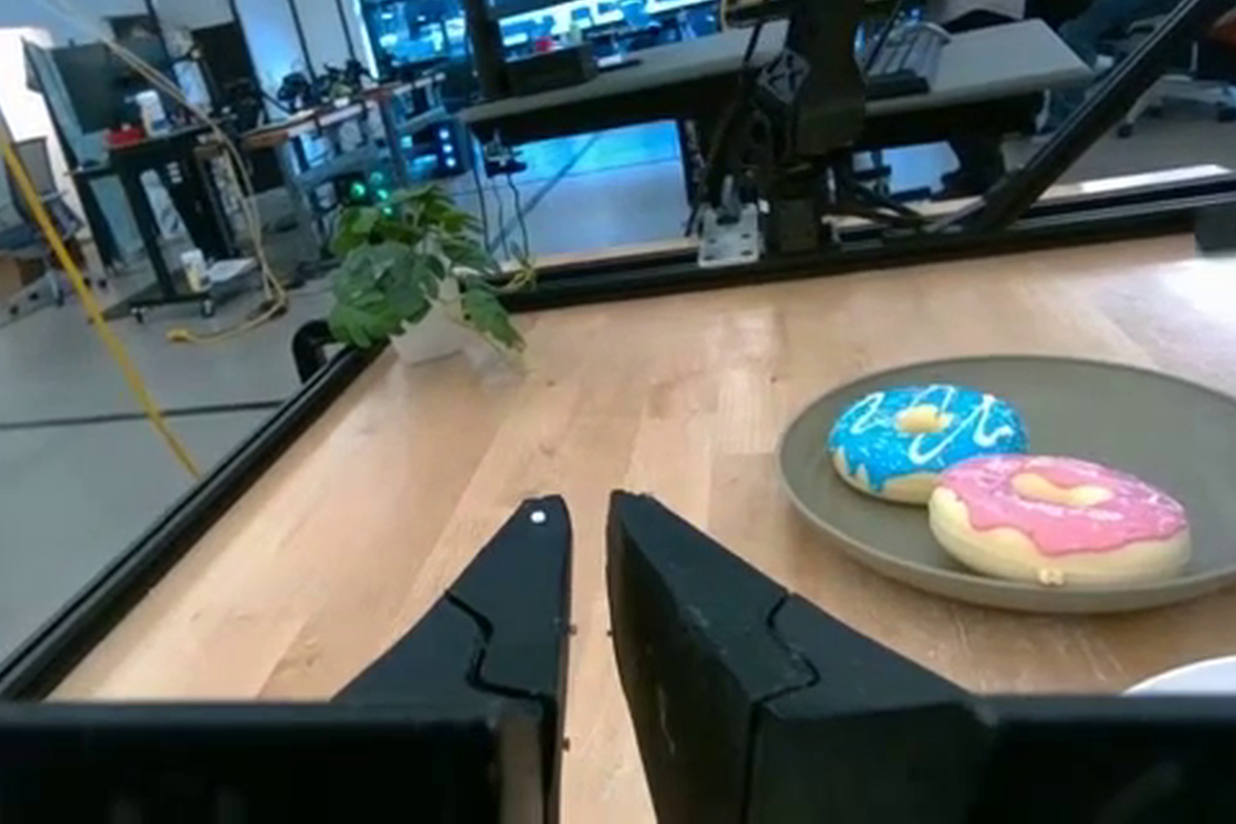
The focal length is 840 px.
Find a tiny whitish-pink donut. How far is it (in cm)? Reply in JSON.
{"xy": [1139, 513], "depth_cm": 29.1}
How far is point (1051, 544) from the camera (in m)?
0.293
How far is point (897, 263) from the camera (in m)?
0.671
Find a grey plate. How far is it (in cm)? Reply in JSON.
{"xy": [1121, 415], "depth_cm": 39.6}
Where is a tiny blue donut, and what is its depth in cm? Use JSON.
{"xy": [915, 428], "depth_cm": 38.5}
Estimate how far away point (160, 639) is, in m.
0.412
